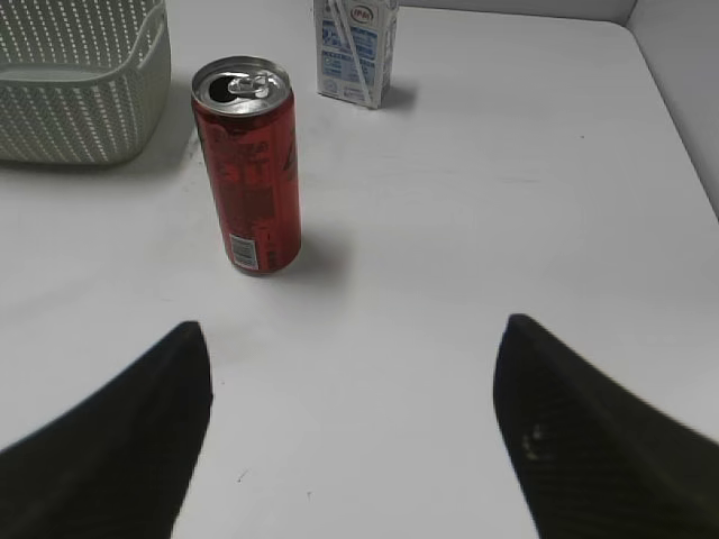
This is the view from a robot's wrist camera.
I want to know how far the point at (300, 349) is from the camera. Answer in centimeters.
About 35.1 cm

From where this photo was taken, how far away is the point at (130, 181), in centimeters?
About 43.8 cm

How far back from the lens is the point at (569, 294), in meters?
About 0.386 m

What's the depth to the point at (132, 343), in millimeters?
About 349 mm

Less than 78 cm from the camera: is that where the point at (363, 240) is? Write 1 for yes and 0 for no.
1

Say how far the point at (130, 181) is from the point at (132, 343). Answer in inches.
About 5.8 in

